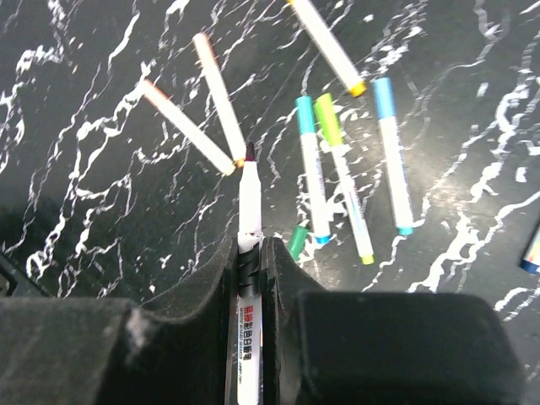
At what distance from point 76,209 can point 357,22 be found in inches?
12.96

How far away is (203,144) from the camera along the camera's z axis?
0.987 ft

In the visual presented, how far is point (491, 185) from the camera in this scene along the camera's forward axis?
24.8cm

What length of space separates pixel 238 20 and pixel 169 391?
1.005 ft

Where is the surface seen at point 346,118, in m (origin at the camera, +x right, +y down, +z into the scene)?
(0.062, -0.071, 0.271)

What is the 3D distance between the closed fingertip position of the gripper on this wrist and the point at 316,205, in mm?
136

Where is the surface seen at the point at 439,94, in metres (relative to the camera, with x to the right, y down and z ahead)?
(0.129, -0.085, 0.252)

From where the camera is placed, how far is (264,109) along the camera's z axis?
0.949 ft

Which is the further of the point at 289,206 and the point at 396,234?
the point at 289,206

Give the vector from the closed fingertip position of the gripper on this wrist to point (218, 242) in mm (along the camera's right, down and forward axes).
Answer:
(-40, 18, 163)

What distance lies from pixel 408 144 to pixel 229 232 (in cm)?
17.1

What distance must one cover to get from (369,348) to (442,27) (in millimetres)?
287

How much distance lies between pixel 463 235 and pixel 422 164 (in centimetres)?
6.4

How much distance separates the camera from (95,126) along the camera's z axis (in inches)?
13.30

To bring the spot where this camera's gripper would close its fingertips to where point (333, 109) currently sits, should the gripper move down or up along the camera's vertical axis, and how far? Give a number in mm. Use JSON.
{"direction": "up", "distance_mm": 95}

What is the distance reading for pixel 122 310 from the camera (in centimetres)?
3.4

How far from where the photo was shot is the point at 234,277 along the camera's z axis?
0.108 meters

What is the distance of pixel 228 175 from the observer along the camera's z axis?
0.976ft

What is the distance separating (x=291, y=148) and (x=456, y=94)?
13.2 cm

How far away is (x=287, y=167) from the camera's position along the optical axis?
0.288 m

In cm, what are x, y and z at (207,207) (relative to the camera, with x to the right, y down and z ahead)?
(-5.9, 0.2, 31.2)

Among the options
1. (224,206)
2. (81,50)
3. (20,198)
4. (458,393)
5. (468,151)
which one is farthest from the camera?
(20,198)

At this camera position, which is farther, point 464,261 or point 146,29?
point 146,29

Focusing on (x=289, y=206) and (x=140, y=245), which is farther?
(x=140, y=245)

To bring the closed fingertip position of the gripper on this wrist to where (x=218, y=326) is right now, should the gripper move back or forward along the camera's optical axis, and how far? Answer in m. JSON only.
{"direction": "back", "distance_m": 0.078}

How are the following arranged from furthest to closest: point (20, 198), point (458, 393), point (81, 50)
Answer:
point (20, 198), point (81, 50), point (458, 393)

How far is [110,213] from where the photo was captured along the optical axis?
34.2 centimetres
